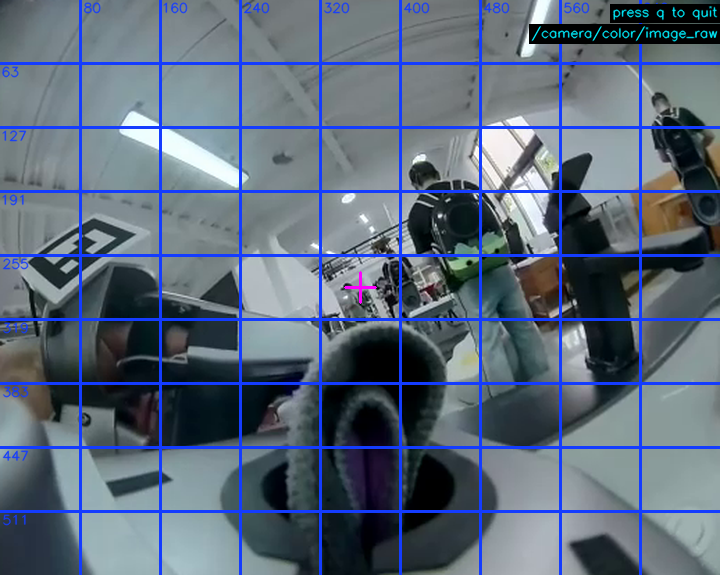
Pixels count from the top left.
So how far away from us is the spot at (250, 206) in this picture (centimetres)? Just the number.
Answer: 264
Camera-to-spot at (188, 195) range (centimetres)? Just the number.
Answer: 190
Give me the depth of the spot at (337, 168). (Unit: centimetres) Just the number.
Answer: 270
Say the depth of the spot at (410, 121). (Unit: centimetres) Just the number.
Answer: 232
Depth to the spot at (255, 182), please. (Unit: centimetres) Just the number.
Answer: 230
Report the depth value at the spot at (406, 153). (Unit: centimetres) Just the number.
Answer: 255
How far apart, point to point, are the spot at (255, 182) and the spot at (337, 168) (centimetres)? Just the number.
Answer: 108
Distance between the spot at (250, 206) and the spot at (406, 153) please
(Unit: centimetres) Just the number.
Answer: 218
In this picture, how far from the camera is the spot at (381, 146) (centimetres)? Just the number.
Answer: 257
